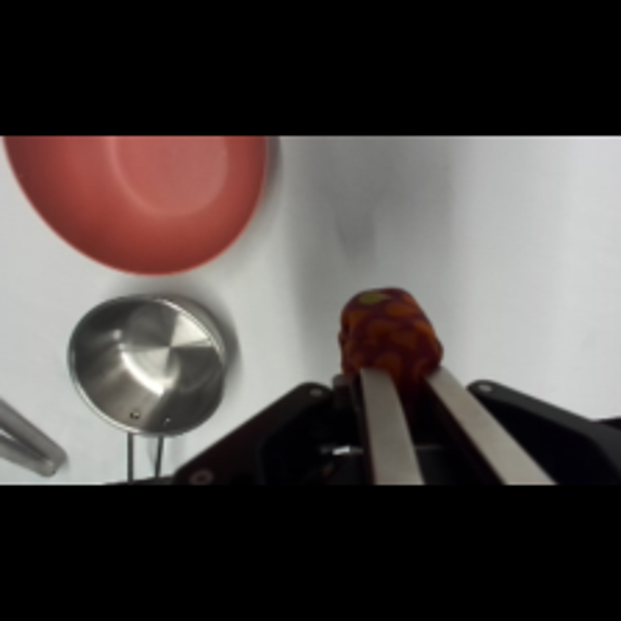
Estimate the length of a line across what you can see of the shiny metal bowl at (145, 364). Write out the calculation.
Real size: about 12.6 cm
Edge pixels: (148, 298), (148, 433)
Size in the image = 433 - 298 = 135 px
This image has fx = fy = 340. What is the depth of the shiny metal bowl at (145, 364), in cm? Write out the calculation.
Distance = focal length * real size / size in the image = 340 * 12.6 / 135 = 31.7 cm
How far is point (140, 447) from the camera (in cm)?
36.4
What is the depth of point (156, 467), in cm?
36.7
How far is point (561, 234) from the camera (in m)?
0.298
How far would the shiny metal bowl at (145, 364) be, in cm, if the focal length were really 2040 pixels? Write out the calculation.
Distance = focal length * real size / size in the image = 2040 * 12.6 / 135 = 190.4 cm
